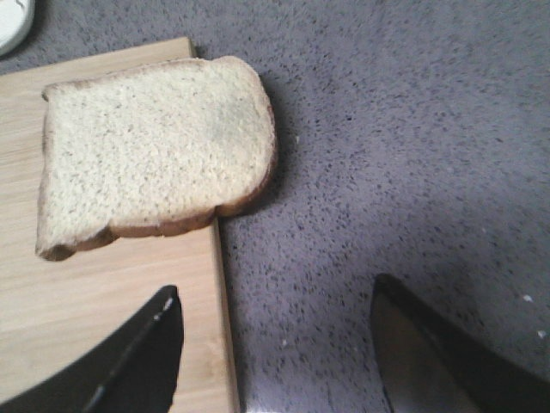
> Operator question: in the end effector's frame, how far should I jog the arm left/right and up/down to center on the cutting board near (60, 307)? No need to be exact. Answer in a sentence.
In gripper coordinates, pointing the fingers straight at the cutting board near (60, 307) calls for a shift of 0.12 meters left and 0.07 meters down.
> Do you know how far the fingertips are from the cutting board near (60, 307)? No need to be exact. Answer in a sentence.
The straight-line distance between the gripper tips and the cutting board is 0.17 meters.
